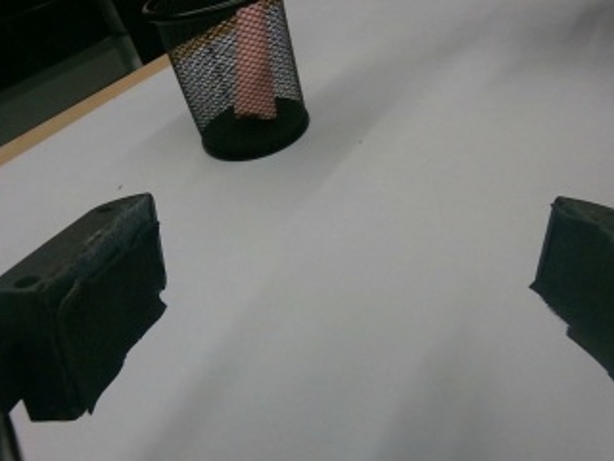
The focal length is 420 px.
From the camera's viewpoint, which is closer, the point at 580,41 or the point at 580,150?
the point at 580,150

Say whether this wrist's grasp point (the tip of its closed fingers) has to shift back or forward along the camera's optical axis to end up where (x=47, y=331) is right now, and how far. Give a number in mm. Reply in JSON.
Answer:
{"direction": "back", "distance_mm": 45}

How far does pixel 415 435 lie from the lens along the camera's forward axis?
5.52 inches

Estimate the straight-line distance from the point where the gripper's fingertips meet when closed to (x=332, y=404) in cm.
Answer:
7.6

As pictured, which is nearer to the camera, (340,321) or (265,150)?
(340,321)

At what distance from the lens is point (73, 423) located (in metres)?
0.170

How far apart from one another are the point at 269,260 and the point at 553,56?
29.2 centimetres

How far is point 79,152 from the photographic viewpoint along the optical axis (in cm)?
35.8

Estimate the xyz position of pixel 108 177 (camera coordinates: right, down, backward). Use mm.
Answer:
(-148, -40, -316)

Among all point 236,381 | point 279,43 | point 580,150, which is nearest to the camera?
point 236,381

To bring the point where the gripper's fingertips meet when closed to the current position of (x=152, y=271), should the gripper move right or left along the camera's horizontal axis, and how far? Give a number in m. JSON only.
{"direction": "left", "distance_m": 0.048}

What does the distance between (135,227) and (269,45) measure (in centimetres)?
20.5

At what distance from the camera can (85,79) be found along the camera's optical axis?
170.4 cm

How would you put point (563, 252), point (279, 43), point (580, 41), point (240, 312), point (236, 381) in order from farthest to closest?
point (580, 41), point (279, 43), point (240, 312), point (236, 381), point (563, 252)

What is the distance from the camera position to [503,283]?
0.178 meters

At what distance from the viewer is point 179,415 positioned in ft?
0.535

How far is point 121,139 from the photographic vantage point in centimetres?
36.0

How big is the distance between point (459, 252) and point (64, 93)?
186.9 centimetres

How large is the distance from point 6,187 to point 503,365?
0.371m

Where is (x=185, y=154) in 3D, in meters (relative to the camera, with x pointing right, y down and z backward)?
(-0.092, -0.058, -0.320)

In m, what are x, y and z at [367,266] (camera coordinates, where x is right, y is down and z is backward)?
(0.029, 0.017, -0.201)

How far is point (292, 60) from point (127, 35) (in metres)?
1.712

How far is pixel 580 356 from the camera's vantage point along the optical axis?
0.488 ft

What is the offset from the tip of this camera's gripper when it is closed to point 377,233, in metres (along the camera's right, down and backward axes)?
(0.023, 0.000, -0.106)

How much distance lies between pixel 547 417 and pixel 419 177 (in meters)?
0.145

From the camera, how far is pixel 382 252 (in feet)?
0.677

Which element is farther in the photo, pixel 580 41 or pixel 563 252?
pixel 580 41
